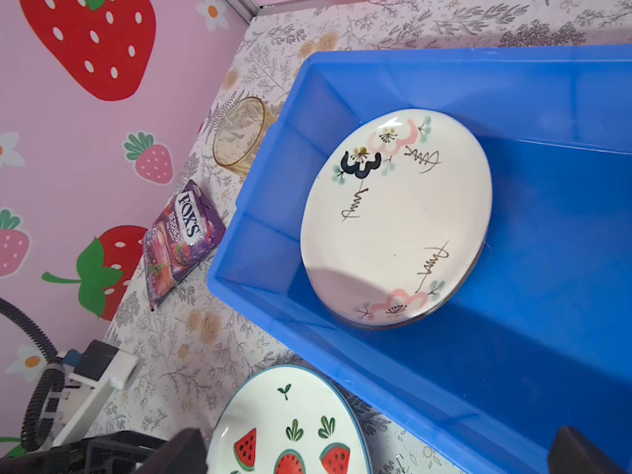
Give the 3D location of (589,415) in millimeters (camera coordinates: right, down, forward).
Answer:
(182, 112, 211)

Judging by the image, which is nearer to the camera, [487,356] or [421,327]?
[487,356]

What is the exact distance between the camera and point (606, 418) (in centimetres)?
20.5

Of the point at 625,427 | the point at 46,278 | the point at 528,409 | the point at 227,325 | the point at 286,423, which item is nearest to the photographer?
the point at 625,427

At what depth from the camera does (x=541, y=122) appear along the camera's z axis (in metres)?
0.26

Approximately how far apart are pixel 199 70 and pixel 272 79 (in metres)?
0.21

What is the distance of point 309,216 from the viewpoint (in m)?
0.39

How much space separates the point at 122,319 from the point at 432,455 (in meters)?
0.55

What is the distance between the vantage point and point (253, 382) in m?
0.40

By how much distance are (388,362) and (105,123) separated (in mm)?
595

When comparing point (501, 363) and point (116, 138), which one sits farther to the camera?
point (116, 138)

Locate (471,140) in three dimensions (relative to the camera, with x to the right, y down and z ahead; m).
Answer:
(0.130, -0.075, 0.283)

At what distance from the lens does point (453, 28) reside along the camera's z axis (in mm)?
398

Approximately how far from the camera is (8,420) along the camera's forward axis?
2.206ft

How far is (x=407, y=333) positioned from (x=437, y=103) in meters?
0.20

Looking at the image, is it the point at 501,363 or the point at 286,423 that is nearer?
the point at 501,363

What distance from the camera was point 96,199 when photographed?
2.218 feet

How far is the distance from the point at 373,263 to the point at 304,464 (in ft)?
0.62

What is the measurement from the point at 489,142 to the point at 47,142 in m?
0.63

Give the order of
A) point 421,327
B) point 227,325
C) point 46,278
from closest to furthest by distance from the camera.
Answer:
point 421,327, point 227,325, point 46,278

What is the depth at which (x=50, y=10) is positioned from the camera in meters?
0.59

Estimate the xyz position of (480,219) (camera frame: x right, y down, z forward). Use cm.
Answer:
(12.8, -1.3, 26.3)

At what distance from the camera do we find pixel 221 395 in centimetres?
45.3
